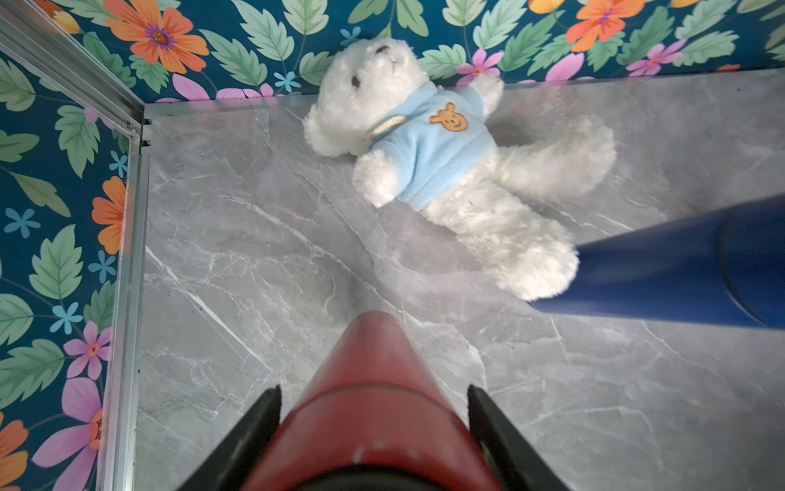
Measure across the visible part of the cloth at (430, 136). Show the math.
Actual size ≈ 8.6 cm
Opposite edges: (402, 103), (462, 175)
Apparent size = √((462 − 402)² + (175 − 103)²) = 94 px
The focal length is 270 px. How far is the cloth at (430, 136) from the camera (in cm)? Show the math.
Distance from the camera = focal length × actual size / apparent size = 270 × 8.6 / 94 = 24.7 cm
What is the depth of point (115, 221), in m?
0.360
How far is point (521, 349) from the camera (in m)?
0.315
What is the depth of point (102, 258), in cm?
34.4
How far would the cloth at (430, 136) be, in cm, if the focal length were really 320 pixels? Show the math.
Distance from the camera = focal length × actual size / apparent size = 320 × 8.6 / 94 = 29.3 cm
